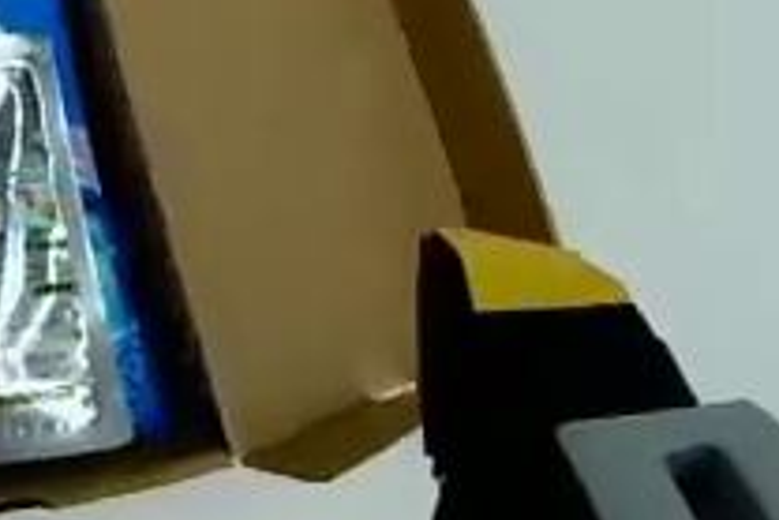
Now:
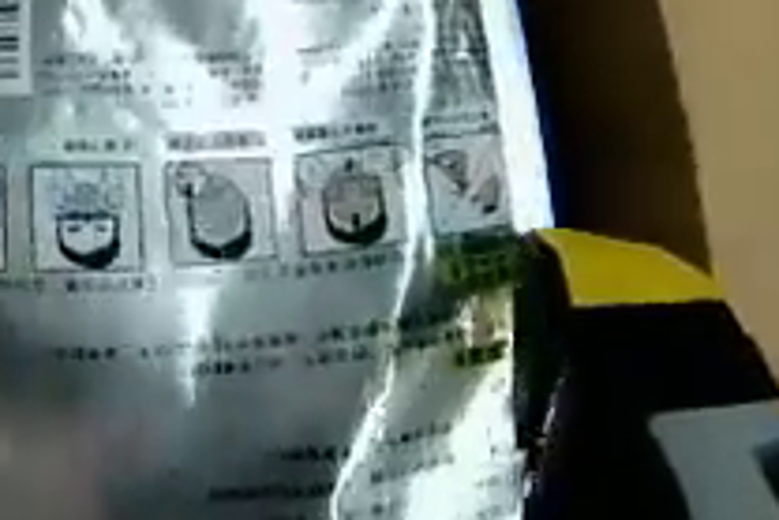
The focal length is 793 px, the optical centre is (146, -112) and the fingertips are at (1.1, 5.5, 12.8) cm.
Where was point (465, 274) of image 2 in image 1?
[38, 246]
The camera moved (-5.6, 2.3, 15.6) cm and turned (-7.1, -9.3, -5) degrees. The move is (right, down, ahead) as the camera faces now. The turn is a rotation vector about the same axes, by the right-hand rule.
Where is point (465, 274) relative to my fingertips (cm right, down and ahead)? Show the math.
In image 1: (38, 246)
Lens distortion: too large to triangulate
Depth by eye ≈ 11.5 cm
Right of the camera ≈ 5.4 cm
Down from the camera ≈ 6.6 cm
Offset = (right, down, depth) − fingertips = (5.4, 6.6, 11.5) − (1.1, 5.5, 12.8) = (4.3, 1.1, -1.3) cm
Between the fingers? maybe
